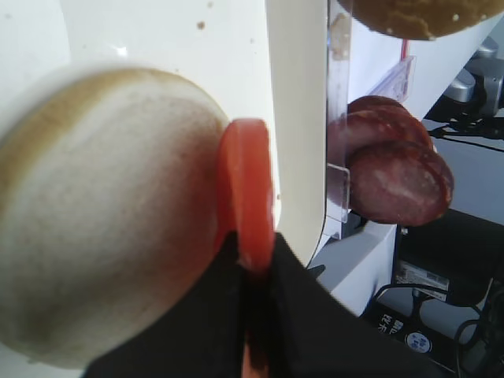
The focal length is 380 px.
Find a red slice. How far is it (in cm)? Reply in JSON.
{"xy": [244, 165], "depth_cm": 9.5}
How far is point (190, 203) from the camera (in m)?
0.13
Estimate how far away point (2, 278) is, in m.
0.09
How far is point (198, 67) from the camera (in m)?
0.14
